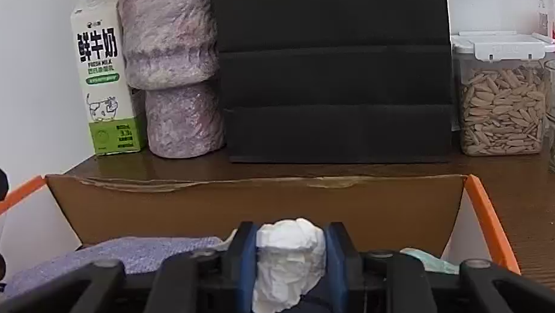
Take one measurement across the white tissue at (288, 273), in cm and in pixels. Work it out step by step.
Actual size ≈ 2.8 cm
Edge pixels: (287, 308), (292, 220)
Size in the image = √((292 − 287)² + (308 − 220)²) = 88 px
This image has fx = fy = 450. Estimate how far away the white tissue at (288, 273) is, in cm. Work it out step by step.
Distance = focal length × actual size ÷ size in the image = 450 × 2.8 ÷ 88 = 14.3 cm
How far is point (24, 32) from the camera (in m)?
0.694
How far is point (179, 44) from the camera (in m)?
0.501
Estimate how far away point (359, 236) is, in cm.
28.6
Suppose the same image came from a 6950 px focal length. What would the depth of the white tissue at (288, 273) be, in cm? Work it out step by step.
Distance = focal length × actual size ÷ size in the image = 6950 × 2.8 ÷ 88 = 221.1 cm
